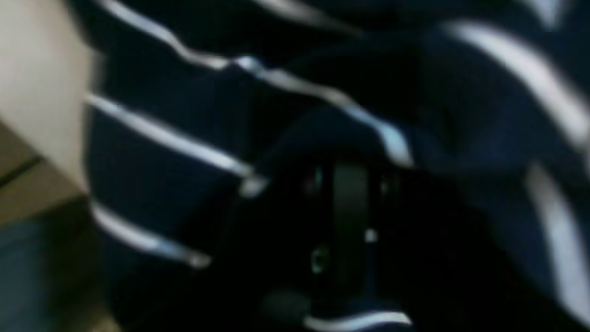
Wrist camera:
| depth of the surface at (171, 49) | 131 mm |
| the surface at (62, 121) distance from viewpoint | 168 mm |
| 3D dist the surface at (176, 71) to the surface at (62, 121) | 62 mm |
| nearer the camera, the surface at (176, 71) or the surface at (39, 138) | the surface at (176, 71) |
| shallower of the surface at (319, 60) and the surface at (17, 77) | the surface at (319, 60) |
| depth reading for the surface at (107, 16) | 135 mm |
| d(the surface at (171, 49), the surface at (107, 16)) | 22 mm |
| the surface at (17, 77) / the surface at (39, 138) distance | 23 mm |
